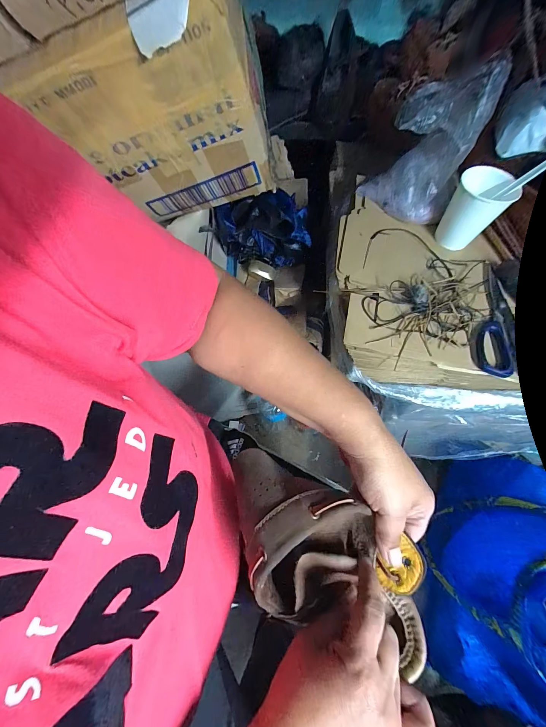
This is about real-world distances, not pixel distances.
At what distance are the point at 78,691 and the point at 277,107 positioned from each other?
0.887 m

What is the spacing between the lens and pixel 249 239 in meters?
0.507

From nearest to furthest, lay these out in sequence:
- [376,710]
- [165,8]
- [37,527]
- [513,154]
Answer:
[37,527], [376,710], [165,8], [513,154]

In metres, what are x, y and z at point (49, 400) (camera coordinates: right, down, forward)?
(-0.092, 0.015, 0.116)

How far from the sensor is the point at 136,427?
14.9 cm

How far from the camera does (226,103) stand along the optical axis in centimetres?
28.8

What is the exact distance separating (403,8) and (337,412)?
988 mm

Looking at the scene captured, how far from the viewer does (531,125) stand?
1.235ft

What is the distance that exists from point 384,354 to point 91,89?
15.95 inches

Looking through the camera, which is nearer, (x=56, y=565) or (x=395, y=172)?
(x=56, y=565)

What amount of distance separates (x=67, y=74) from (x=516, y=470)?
2.762ft

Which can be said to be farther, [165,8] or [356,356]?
[356,356]

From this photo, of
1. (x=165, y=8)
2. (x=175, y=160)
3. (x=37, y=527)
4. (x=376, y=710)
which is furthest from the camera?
(x=175, y=160)

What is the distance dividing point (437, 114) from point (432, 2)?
54.0cm

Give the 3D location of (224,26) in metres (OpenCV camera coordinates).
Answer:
(-0.042, -0.289, 0.242)

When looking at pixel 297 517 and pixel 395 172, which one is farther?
pixel 395 172

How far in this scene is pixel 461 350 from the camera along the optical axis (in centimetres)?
35.8

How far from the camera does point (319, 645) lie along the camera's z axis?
0.214 meters

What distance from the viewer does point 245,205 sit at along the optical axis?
47.1 centimetres

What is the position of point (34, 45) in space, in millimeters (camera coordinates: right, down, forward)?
(-213, -285, 252)

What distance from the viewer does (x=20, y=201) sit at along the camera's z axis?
0.370 feet

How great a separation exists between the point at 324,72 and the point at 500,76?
1.399 feet

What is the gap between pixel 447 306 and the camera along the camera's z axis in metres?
0.378
